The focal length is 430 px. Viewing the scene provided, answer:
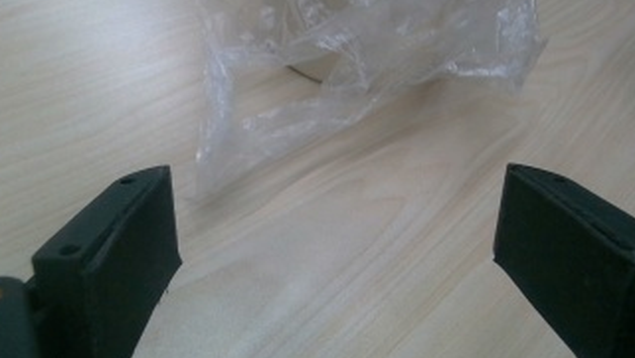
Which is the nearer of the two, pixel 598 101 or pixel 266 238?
pixel 266 238

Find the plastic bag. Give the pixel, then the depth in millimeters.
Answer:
[361, 34], 196 millimeters

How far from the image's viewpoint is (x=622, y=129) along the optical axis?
1.003ft

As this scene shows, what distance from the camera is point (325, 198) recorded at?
0.730 ft

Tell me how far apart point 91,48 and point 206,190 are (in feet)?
0.432

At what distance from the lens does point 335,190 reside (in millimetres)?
227

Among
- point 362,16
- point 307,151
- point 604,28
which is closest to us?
point 362,16

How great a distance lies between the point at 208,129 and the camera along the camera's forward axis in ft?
0.737

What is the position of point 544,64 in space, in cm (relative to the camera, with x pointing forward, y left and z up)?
(33.9, -17.6, 8.9)

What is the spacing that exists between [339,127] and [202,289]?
0.104m

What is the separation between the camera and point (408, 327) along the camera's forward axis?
0.190 metres

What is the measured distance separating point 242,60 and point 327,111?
0.186ft

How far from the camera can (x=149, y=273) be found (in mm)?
81

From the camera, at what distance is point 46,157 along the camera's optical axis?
206mm

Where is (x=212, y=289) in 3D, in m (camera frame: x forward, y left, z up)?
(0.183, 0.045, -0.047)

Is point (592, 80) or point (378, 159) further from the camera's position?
point (592, 80)

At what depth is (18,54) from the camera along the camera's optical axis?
24.4cm

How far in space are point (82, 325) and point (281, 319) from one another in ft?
0.410
